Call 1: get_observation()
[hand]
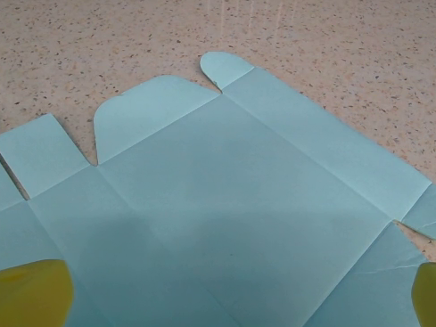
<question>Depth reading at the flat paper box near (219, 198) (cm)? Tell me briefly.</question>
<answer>Approximately 20 cm.</answer>
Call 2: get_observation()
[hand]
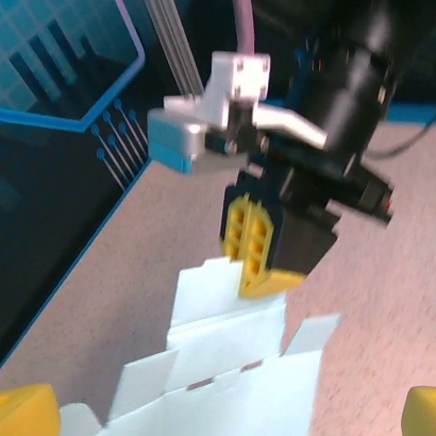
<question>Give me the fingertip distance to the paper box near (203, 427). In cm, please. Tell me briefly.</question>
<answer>20 cm.</answer>
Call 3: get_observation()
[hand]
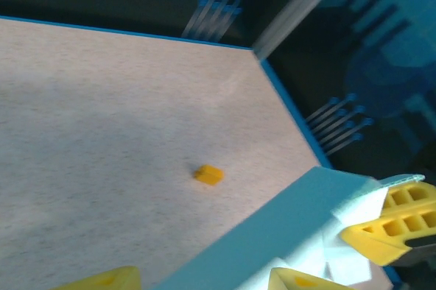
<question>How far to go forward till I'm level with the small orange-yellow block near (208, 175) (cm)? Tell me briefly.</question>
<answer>Roughly 36 cm.</answer>
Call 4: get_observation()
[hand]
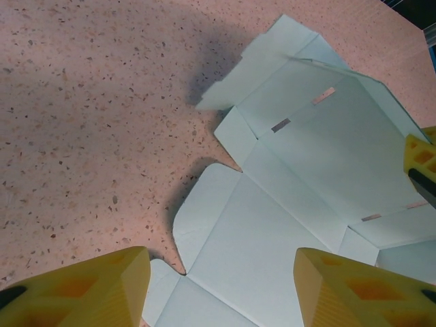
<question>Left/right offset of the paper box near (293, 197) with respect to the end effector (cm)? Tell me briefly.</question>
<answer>About 7 cm right.</answer>
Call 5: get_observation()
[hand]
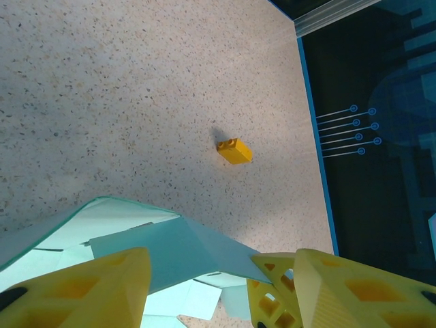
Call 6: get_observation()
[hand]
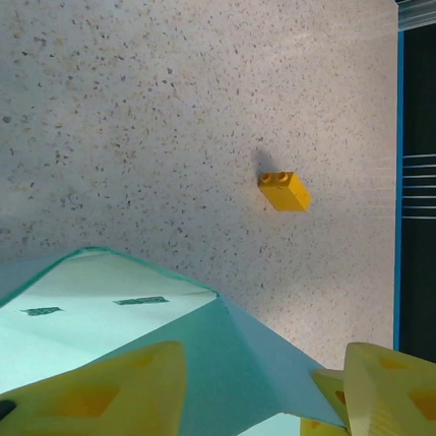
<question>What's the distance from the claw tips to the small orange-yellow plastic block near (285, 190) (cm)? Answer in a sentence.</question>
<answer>It measures 25 cm.</answer>
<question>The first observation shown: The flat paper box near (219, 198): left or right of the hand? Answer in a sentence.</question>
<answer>I'd say left.</answer>
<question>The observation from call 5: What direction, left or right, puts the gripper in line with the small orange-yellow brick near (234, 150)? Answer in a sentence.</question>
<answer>For the small orange-yellow brick near (234, 150), it's right.</answer>
